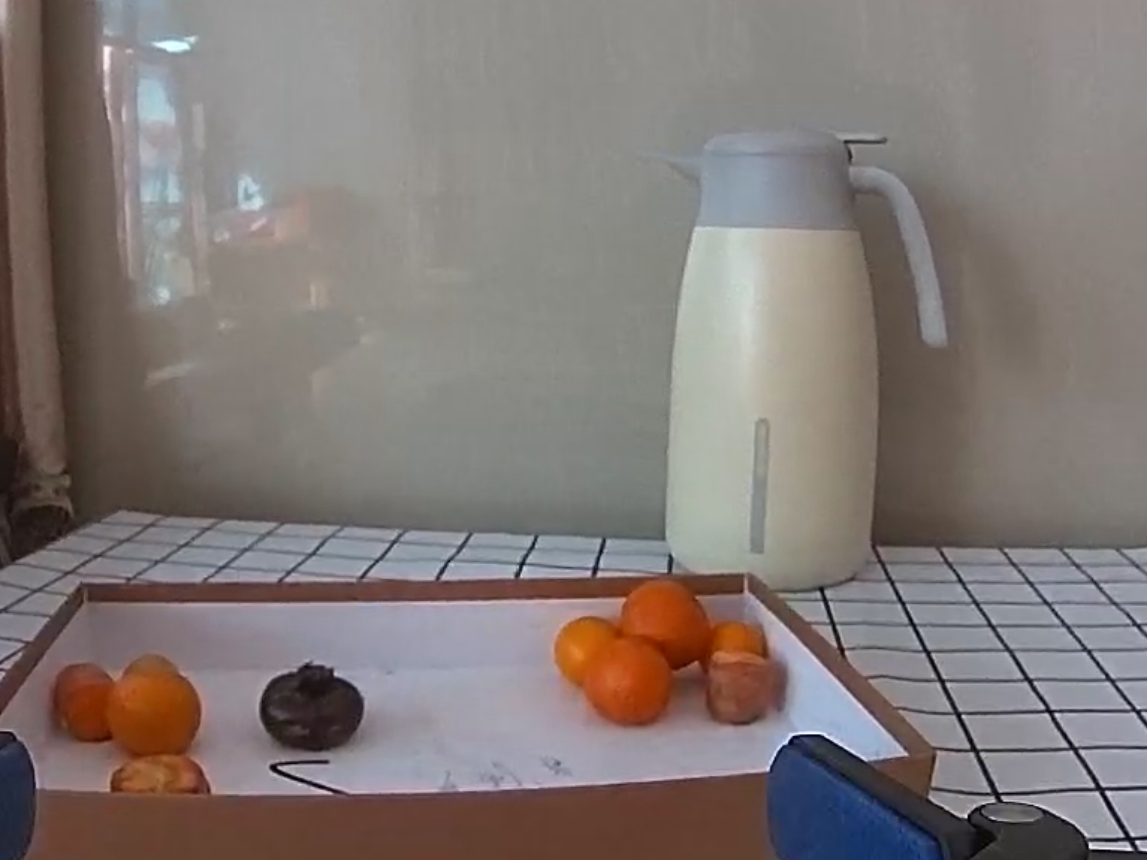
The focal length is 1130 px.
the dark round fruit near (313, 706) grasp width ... 4 cm
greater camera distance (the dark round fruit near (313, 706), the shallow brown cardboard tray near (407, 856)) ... the dark round fruit
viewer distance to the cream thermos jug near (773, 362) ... 63 cm
